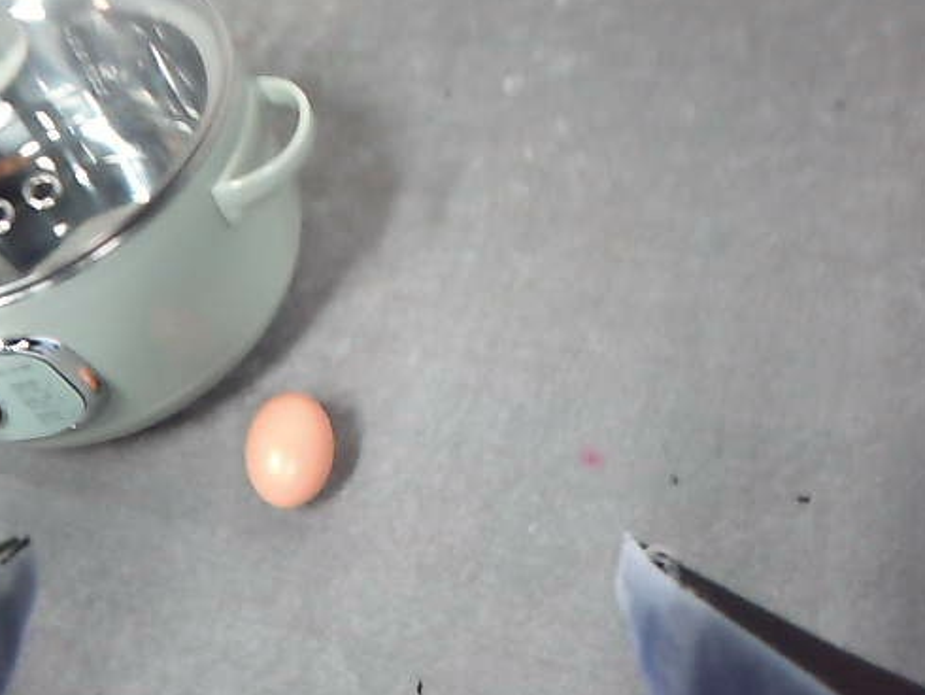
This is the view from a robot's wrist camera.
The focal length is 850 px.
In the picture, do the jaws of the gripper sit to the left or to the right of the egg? right
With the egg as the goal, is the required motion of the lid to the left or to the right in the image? right
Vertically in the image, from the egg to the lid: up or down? up
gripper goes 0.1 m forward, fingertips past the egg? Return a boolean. false
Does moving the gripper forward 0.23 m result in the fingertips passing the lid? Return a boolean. false
